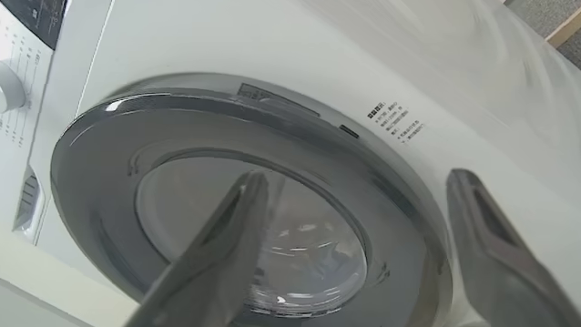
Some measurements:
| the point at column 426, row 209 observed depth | 0.417 meters |
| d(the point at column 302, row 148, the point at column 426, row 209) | 0.131 meters |
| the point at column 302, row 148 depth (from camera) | 0.409 meters |
